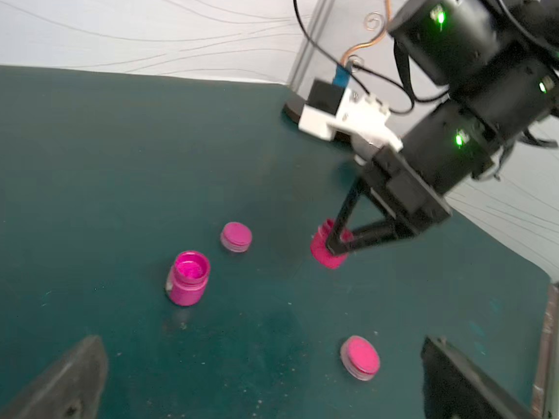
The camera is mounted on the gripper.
Prompt: Horizontally in the image, is the pink paint jar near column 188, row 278 on the left or the right of the pink lid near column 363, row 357?
Response: left

Prompt: To head to the pink paint jar, should the pink lid move down or up in the image?
Response: up

Prompt: Estimate the width of the pink paint jar: is it above 0.013 metres?
Response: Yes

